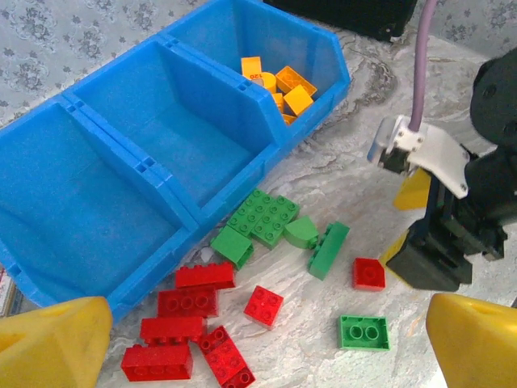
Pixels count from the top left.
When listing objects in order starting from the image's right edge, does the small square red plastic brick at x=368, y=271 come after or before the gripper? before
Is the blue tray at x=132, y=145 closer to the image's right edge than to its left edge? no
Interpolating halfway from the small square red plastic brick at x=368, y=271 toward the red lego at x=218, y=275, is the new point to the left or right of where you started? left
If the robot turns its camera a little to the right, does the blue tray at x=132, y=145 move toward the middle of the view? no
